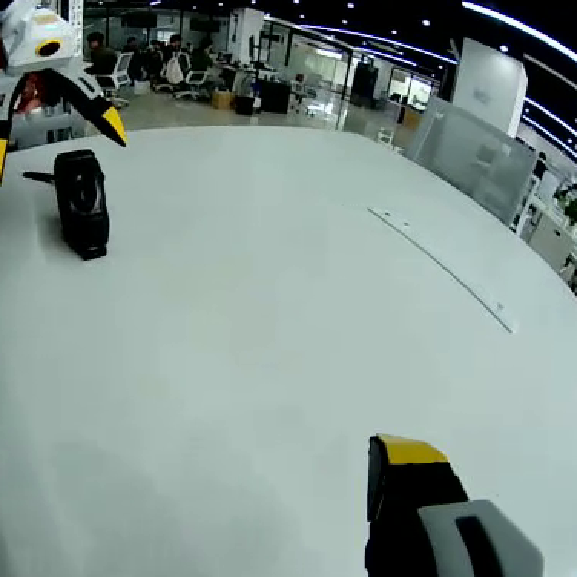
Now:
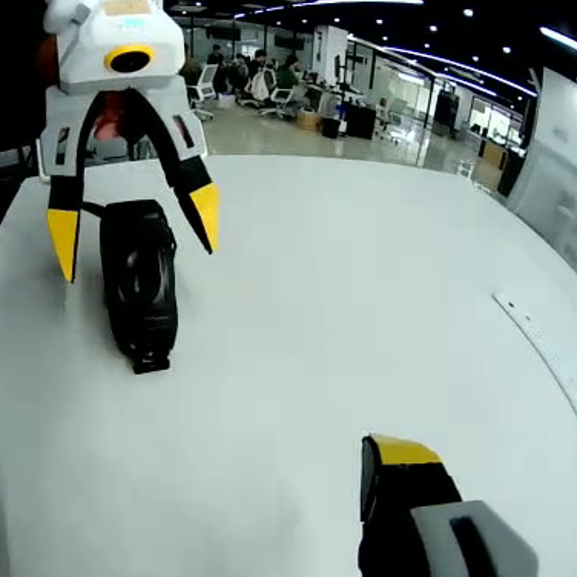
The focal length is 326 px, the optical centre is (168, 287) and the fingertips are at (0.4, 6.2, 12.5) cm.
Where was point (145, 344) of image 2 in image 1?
[90, 244]
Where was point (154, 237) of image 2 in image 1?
[90, 168]
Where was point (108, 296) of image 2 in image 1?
[62, 213]
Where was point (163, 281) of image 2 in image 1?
[98, 195]
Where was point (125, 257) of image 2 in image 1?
[74, 177]
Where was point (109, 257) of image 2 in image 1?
[62, 184]
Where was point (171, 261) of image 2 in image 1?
[102, 183]
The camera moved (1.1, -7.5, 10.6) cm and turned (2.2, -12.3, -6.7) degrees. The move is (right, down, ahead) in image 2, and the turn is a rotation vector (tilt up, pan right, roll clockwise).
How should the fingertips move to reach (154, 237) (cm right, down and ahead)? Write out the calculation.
Same point in image 1: (90, 168)
Lens distortion: too large to triangulate
Estimated depth ≈ 19.3 cm
Right of the camera = (x - centre x) * depth / focal length = (154 - 168) * 19.3 / 326 = -0.8 cm
Down from the camera = (y - centre y) * depth / focal length = (237 - 287) * 19.3 / 326 = -3.0 cm
From the fingertips = (right, down, depth) - fingertips = (-0.8, -3.0, 19.3) - (0.4, 6.2, 12.5) = (-1.2, -9.2, 6.8) cm
Would the fingertips close on that exact spot? no
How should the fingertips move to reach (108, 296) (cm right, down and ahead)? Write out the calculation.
Same point in image 1: (62, 213)
Lens distortion: too large to triangulate
Estimated depth ≈ 21.4 cm
Right of the camera = (x - centre x) * depth / focal length = (108 - 168) * 21.4 / 326 = -3.9 cm
Down from the camera = (y - centre y) * depth / focal length = (296 - 287) * 21.4 / 326 = 0.6 cm
From the fingertips = (right, down, depth) - fingertips = (-3.9, 0.6, 21.4) - (0.4, 6.2, 12.5) = (-4.3, -5.6, 8.9) cm
Would the fingertips close on that exact spot? no
